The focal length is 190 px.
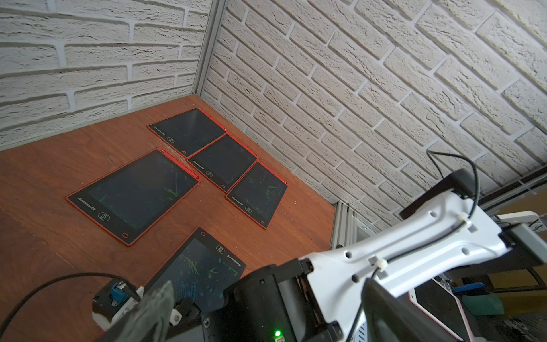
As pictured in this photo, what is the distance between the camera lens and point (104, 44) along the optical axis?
0.415 m

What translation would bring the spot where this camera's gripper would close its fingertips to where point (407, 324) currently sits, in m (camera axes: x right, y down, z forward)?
(0.048, -0.003, -0.029)

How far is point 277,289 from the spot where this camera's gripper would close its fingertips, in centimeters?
7.5

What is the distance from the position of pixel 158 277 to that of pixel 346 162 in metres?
0.618

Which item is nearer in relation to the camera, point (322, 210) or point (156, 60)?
point (156, 60)

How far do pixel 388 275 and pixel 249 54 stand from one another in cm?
67.4

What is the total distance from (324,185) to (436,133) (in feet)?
1.194

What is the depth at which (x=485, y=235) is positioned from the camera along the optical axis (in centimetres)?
18.7

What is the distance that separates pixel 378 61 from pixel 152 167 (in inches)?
25.38

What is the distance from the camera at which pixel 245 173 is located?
609 mm

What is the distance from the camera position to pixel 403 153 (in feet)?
1.976

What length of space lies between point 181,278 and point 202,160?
29.9cm

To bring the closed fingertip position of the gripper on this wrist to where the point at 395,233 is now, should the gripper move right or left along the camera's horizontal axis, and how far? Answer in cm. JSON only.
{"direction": "right", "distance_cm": 12.5}

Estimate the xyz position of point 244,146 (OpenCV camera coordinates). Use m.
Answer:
(-0.091, -0.100, 0.693)

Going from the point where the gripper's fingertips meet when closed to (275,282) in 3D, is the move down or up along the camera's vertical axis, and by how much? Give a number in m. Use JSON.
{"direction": "down", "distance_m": 0.034}

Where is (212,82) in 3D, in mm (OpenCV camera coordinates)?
(-217, -334, 728)

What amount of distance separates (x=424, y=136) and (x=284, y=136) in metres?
0.431

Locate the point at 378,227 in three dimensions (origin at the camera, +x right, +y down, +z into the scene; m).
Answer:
(0.427, 0.188, 0.752)

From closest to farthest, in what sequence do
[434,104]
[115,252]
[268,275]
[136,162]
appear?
[268,275], [115,252], [136,162], [434,104]

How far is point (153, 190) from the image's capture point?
1.437ft

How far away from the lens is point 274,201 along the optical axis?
1.962ft

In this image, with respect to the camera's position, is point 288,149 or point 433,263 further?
point 288,149

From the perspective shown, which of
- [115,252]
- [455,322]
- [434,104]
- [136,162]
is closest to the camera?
[115,252]

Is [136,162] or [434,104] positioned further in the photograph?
[434,104]

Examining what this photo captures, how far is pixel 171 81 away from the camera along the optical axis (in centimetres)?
62.6

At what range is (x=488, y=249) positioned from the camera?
0.183m

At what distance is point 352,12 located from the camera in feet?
1.623
